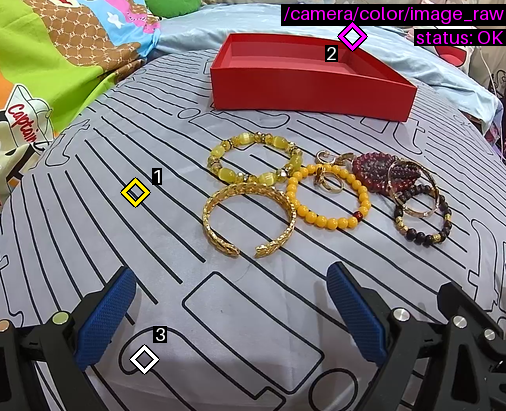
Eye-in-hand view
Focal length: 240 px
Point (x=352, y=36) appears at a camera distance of 53.5 centimeters.
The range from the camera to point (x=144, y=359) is 9.6 centimeters.
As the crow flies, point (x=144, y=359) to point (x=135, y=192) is 12.2 centimeters.
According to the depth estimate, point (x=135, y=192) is 17.0 centimeters from the camera.
